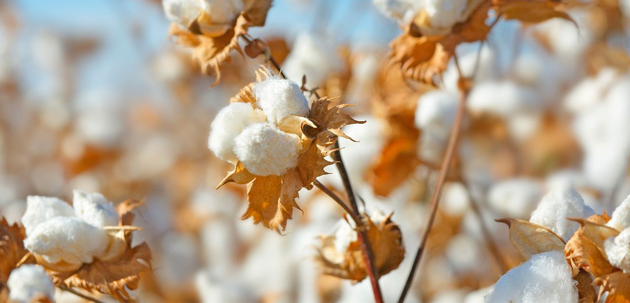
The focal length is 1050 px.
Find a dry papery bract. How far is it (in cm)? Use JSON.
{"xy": [308, 163], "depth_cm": 62.7}
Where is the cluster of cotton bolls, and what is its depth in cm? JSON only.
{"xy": [261, 128], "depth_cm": 60.4}
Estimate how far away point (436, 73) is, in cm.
75.3
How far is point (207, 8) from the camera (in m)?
0.690
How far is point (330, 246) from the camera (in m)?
0.745
